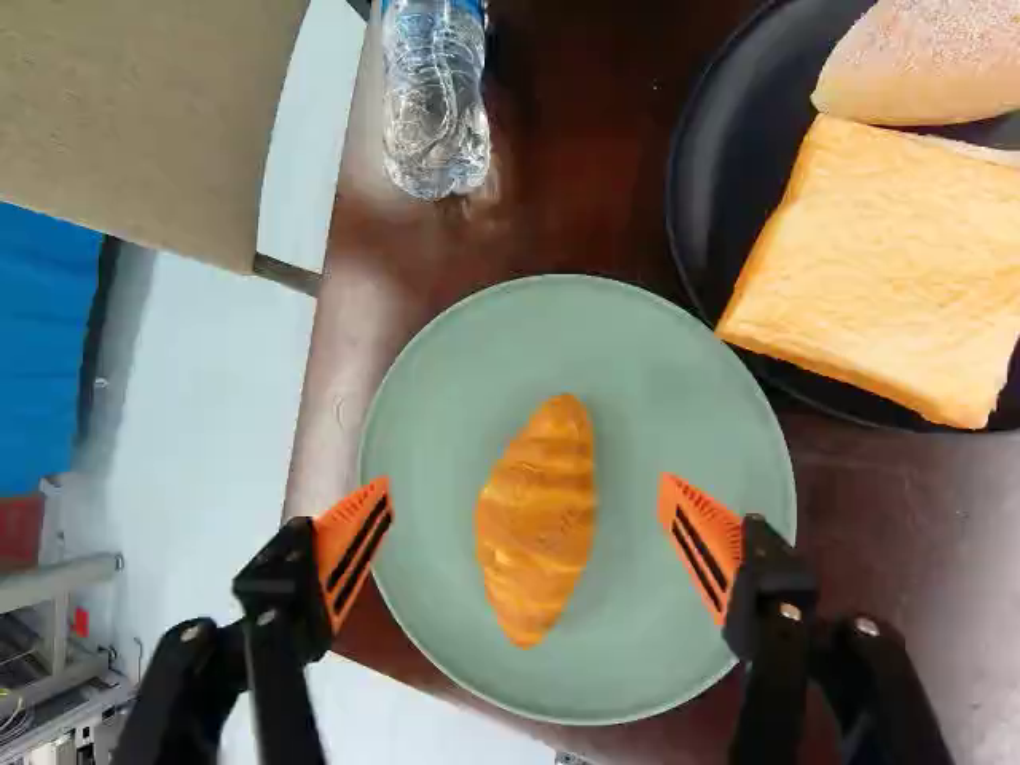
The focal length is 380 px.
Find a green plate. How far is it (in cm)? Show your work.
Pixel: (670, 359)
Opposite edges: (477, 693), (664, 300)
Size in pixels = sqrt((664 - 477)^2 + (693 - 300)^2) = 435 px
True size ≈ 25.3 cm
Depth = focal length * true size / size in pixels = 380 * 25.3 / 435 = 22.1 cm
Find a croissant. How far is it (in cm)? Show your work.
Pixel: (541, 517)
Opposite edges: (534, 411), (534, 644)
Size in pixels = 644 - 411 = 233 px
True size ≈ 13.0 cm
Depth = focal length * true size / size in pixels = 380 * 13.0 / 233 = 21.2 cm
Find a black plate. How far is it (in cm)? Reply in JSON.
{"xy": [705, 239], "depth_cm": 21.2}
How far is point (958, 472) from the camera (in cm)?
18.3
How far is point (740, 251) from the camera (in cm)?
20.8
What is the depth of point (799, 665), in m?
0.094
